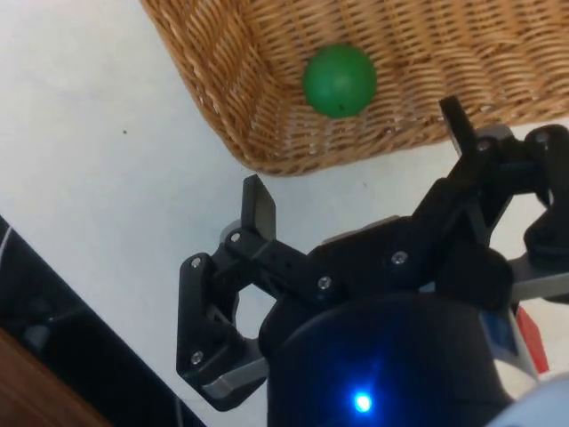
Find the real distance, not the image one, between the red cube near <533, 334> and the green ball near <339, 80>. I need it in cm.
I get 32.7 centimetres.

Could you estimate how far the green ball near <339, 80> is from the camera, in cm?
It's about 30.8 centimetres away.

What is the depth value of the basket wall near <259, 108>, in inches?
Its depth is about 13.7 inches.

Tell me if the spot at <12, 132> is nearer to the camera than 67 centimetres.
yep

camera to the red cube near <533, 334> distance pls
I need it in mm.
Around 497 millimetres.

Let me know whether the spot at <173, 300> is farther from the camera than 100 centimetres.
nope

